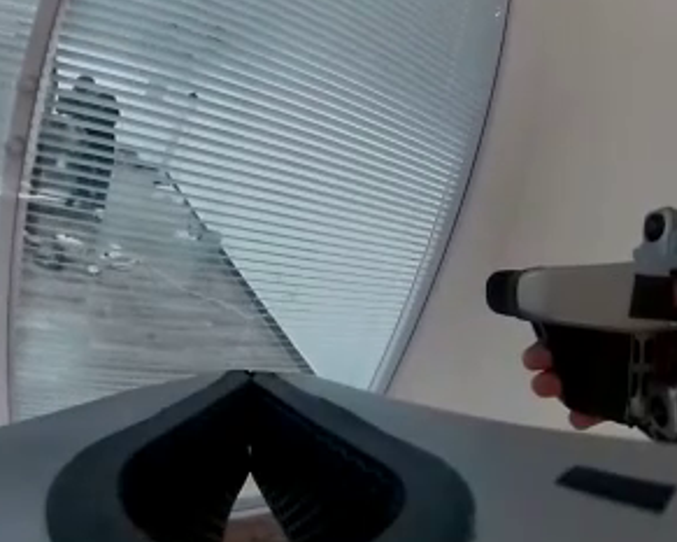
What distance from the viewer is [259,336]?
2.857 feet

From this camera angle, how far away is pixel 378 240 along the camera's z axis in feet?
3.133

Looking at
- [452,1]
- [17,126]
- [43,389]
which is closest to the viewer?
[17,126]

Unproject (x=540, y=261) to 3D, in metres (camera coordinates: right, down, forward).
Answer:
(0.571, -0.011, 0.983)

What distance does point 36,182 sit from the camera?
0.458 metres

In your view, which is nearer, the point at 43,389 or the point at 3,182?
the point at 3,182

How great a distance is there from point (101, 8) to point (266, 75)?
1.131ft

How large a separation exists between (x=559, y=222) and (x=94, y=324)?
1189mm

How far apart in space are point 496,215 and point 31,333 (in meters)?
1.224

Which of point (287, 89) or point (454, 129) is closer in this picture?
point (287, 89)

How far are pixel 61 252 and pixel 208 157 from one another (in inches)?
13.71

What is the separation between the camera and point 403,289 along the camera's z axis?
1.094m

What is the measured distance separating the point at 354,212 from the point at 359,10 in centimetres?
48.0

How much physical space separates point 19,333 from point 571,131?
4.759ft

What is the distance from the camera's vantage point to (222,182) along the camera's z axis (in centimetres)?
66.1

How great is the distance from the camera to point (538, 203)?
0.973 m

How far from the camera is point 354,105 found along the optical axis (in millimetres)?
757

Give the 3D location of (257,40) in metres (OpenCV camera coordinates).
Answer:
(-0.142, -0.450, 0.580)

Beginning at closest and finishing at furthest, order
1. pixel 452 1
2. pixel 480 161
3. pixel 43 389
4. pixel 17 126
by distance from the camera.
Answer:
pixel 17 126 → pixel 43 389 → pixel 452 1 → pixel 480 161

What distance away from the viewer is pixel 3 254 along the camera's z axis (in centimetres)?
45.0

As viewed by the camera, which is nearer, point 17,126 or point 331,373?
point 17,126

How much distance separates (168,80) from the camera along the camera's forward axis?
0.525 metres

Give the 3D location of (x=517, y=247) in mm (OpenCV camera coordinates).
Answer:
(518, -54, 1014)
